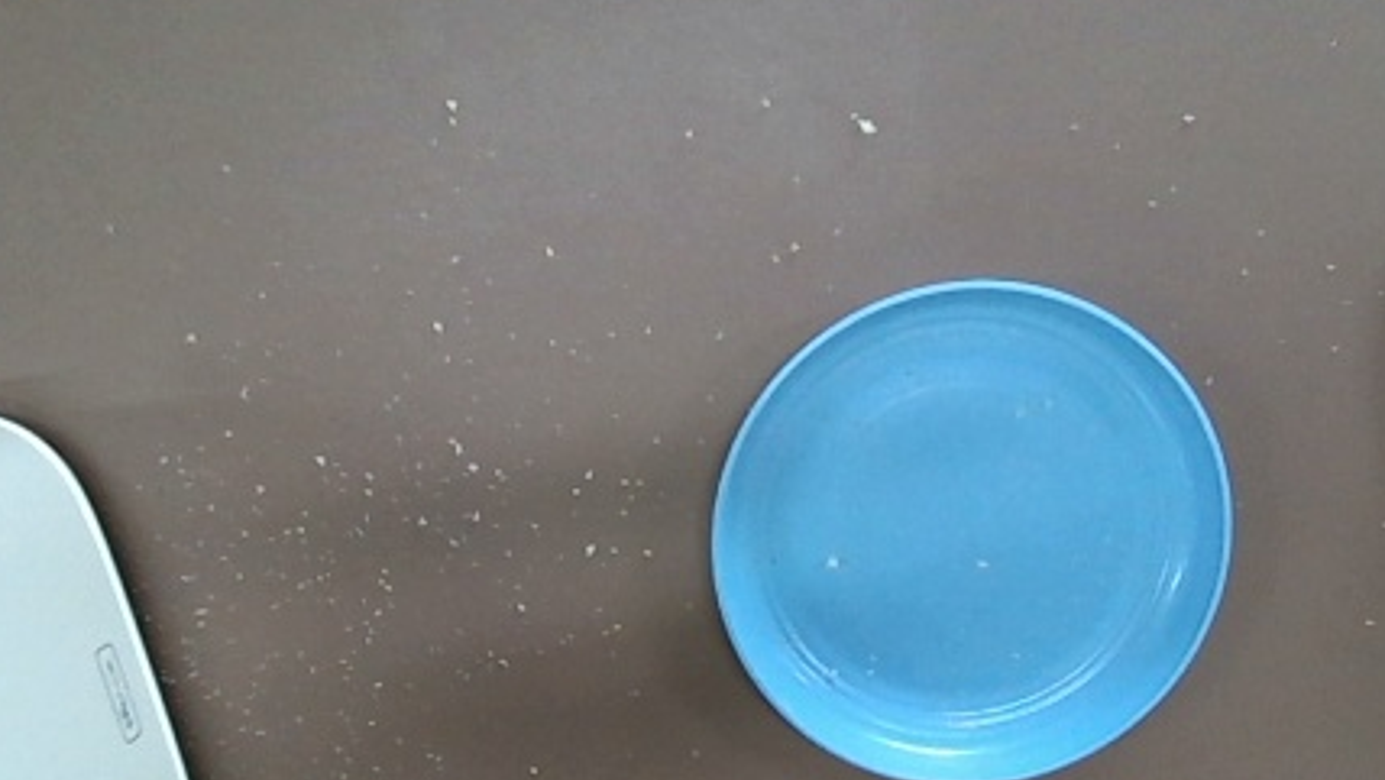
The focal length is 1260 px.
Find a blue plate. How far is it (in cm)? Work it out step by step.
Location: (978, 500)
Endpoints: (713, 534), (1231, 534)
Size in the image = 1231 - 713 = 518 px
True size ~ 19.9 cm
Distance from the camera = focal length * true size / size in the image = 1260 * 19.9 / 518 = 48.4 cm
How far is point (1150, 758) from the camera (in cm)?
52.2
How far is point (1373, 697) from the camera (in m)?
0.519
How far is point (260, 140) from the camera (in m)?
0.467
